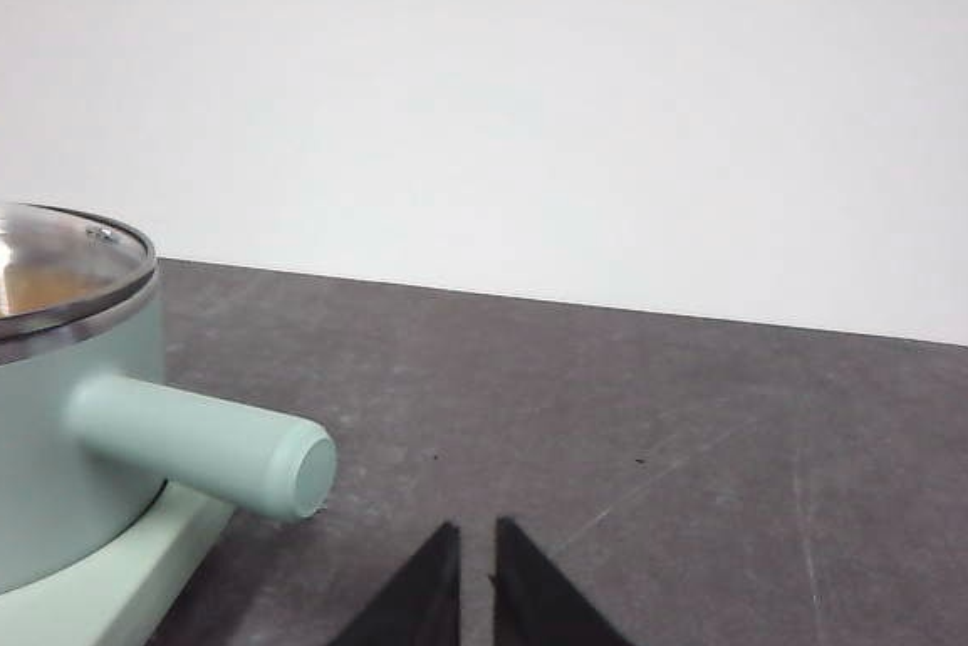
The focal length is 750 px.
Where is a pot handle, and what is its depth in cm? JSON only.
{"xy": [265, 460], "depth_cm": 21.7}
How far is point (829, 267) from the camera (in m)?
0.715
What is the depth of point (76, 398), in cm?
24.1
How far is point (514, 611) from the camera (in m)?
0.095
